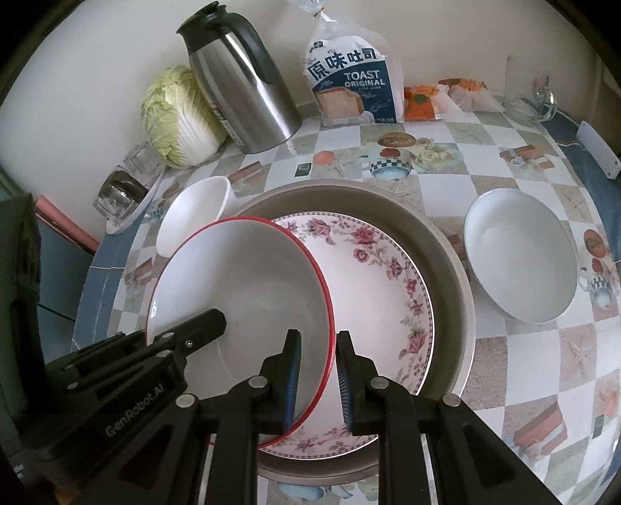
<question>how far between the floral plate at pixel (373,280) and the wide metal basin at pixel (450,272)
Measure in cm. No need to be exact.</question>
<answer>6</answer>
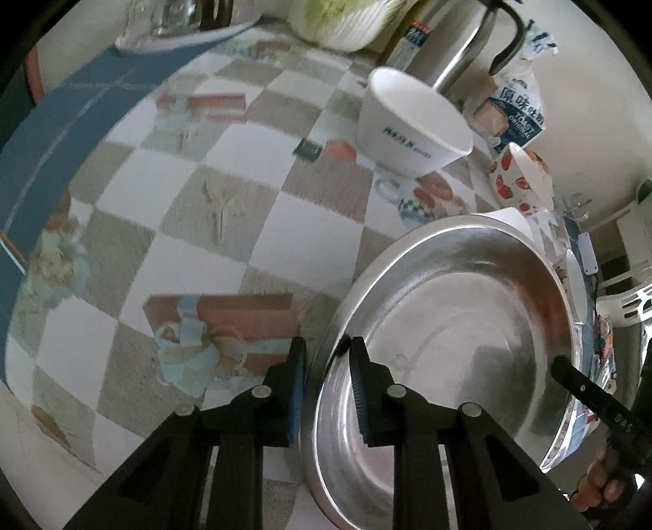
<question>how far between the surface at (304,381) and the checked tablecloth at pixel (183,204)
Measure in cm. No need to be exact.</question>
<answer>13</answer>
